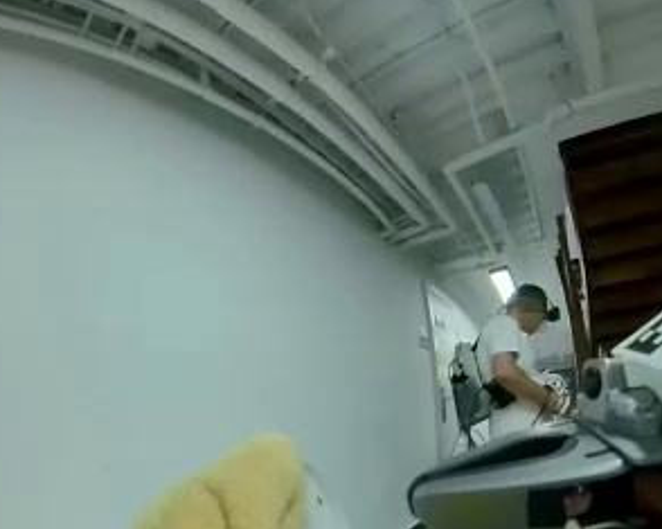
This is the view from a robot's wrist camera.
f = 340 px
How far away from the viewer does the spot at pixel column 426, row 455 sit? Answer: 2.35 m
How much farther than the spot at pixel column 244, row 302 is the spot at pixel column 422, row 138 from the camera? Answer: 1.02 m
Out of the spot at pixel column 309, row 323 and the spot at pixel column 334, row 253, which is closer in? Answer: The spot at pixel column 309, row 323
